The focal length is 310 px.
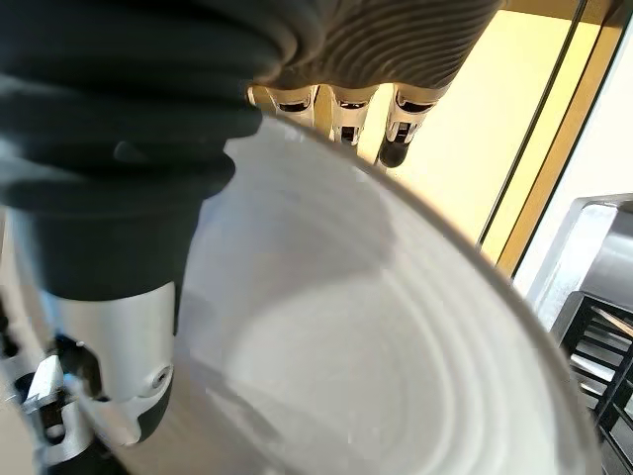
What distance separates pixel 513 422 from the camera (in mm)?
108

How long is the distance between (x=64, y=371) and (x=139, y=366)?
0.075 feet

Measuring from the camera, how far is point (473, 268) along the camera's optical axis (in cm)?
10.0

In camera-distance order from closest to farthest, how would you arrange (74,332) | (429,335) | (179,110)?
1. (179,110)
2. (74,332)
3. (429,335)

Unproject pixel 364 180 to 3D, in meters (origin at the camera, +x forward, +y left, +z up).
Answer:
(0.113, -0.023, 0.026)

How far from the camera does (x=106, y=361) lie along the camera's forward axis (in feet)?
0.310

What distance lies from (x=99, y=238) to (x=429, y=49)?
10.6 centimetres

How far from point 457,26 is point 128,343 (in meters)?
0.134

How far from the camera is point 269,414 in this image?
0.159 meters

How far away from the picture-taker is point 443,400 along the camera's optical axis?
125 mm

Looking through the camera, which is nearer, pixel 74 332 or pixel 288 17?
pixel 288 17

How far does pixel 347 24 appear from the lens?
8.5 cm

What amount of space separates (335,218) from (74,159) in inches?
3.48

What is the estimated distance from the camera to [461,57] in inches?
4.11

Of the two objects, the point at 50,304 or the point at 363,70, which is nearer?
the point at 50,304

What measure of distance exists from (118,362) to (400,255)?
10.2cm

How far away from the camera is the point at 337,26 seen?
0.084 metres

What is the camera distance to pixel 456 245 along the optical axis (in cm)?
10.5

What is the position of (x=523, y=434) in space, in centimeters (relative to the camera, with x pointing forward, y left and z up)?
(10.8, -7.7, -6.3)

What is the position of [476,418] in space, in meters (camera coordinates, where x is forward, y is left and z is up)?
(0.116, -0.065, -0.061)

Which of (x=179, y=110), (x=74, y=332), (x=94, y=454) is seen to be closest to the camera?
(x=179, y=110)

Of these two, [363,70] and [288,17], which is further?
[363,70]

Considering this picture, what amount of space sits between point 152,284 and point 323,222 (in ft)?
0.233
